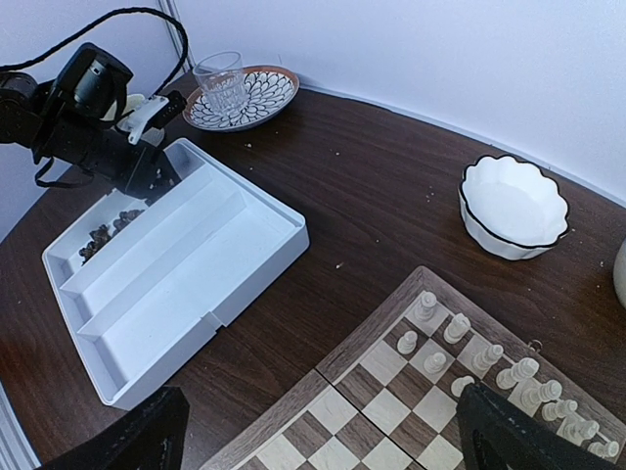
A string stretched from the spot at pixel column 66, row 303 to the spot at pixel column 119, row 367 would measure 4.5 inches.
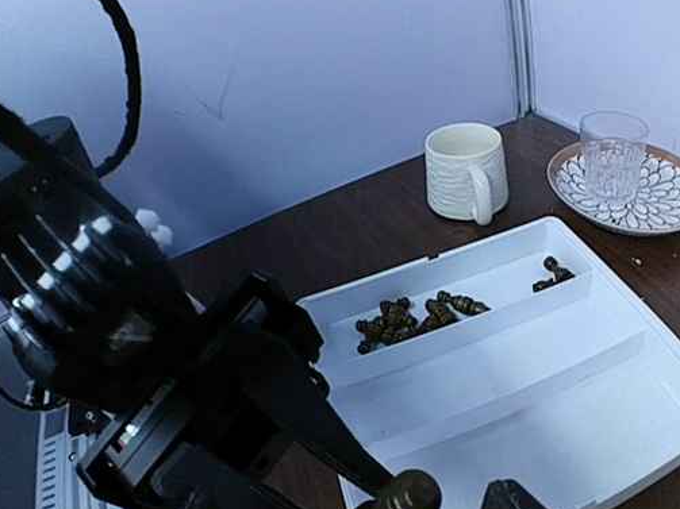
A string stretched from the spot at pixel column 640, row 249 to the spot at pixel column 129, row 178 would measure 25.4 inches.
